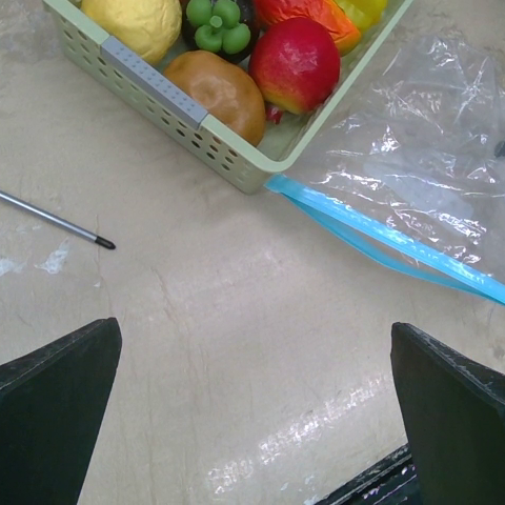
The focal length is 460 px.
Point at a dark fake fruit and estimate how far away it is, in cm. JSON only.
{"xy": [219, 26], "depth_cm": 33.7}
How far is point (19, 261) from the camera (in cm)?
32.3
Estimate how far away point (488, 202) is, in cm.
46.7
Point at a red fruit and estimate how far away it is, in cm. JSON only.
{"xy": [297, 62], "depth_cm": 34.9}
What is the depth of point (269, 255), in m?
0.384
